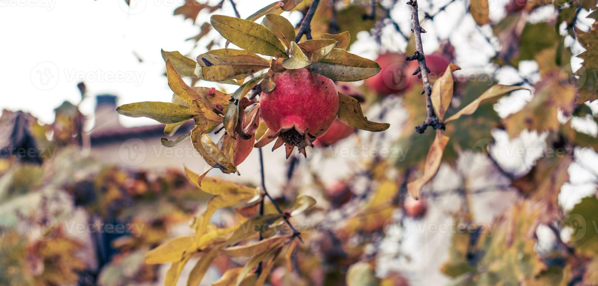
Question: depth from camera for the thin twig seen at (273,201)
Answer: 67.8 centimetres

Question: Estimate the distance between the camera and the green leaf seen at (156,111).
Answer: 51.7 centimetres

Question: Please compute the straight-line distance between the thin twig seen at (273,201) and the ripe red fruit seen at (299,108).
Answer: 16.9 centimetres

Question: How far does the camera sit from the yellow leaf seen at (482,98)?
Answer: 55.5 centimetres

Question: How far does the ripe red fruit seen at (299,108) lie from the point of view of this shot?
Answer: 54.8 centimetres

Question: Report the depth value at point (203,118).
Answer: 52.5 centimetres

